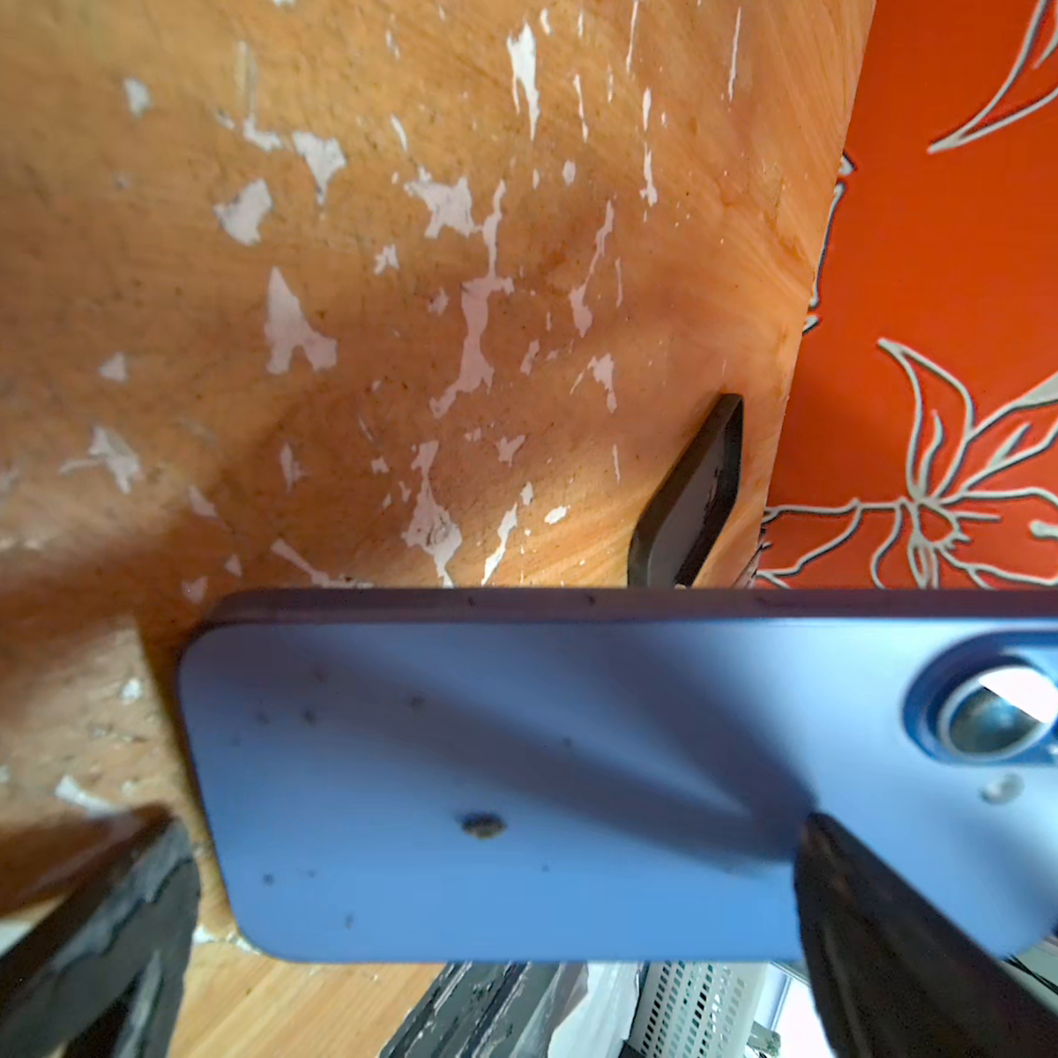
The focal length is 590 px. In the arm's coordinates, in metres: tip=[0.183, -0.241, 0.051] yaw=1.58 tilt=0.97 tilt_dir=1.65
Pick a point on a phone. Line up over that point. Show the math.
Phone: at (507, 773)
Where the gripper would land: (476, 851)
Offset right in the image ≈ 0.004 m
Offset up in the image ≈ 0.015 m
Image right, in the arm's axes = (cos(yaw), sin(yaw)) = (cos(1.58), sin(1.58)) = (-0.009, 1.000)
Image up, in the arm's axes = (-sin(yaw), cos(yaw)) = (-1.000, -0.009)
Move = offset right * image right + offset up * image up = 0.004 * (-0.009, 1.000) + 0.015 * (-1.000, -0.009) = (-0.015, 0.004) m
Target = tip + move = (0.183, -0.241) + (-0.015, 0.004) = (0.168, -0.237) m
Distance to move = sqrt((-0.015)^2 + 0.004^2) = 0.016 m
Already lined up (within 0.02 m)? 0.016 < 0.02, so yes
